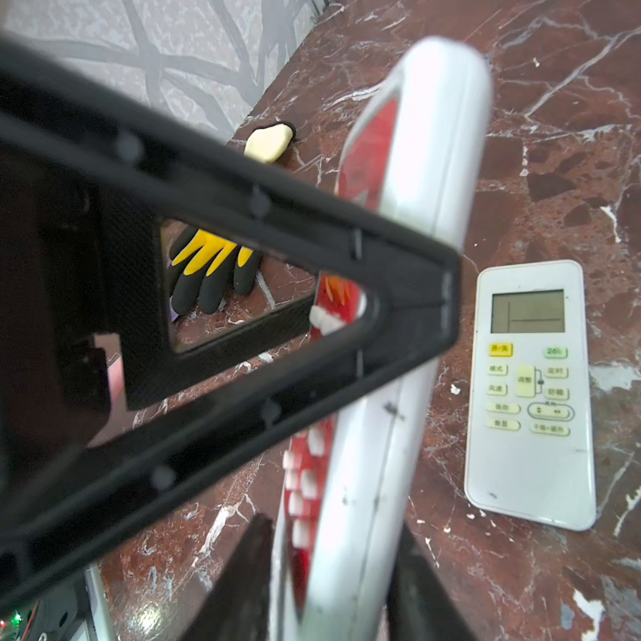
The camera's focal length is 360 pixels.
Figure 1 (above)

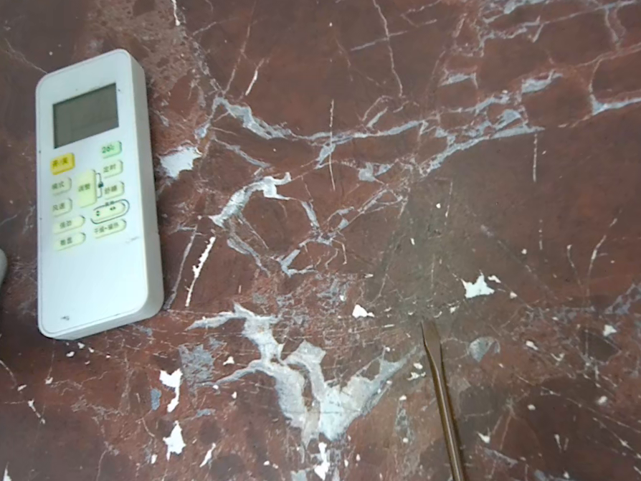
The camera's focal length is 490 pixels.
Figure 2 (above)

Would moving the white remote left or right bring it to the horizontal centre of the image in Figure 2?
Right.
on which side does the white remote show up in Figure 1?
Right.
